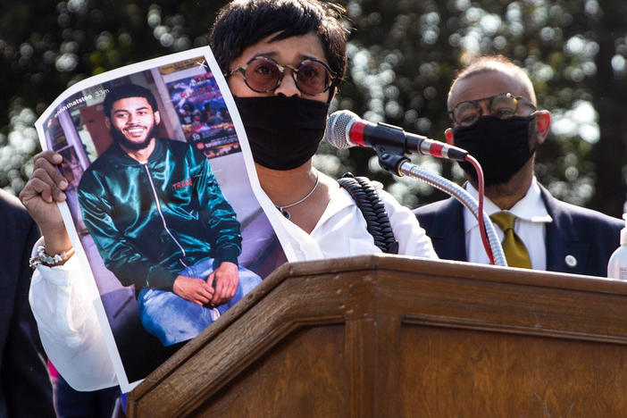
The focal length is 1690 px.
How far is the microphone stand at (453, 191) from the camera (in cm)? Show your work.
Edges: (375, 148), (506, 266)
Real size across the view ≈ 42.0 cm
Size in pixels = sqrt((506 - 375)^2 + (266 - 148)^2) = 176 px
Depth = focal length * real size / size in pixels = 1690 * 42.0 / 176 = 403.3 cm
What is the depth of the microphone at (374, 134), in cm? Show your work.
Edges: (325, 137), (466, 151)
Real size across the view ≈ 34.7 cm
Size in pixels = sqrt((466 - 325)^2 + (151 - 137)^2) = 142 px
Depth = focal length * real size / size in pixels = 1690 * 34.7 / 142 = 413.0 cm
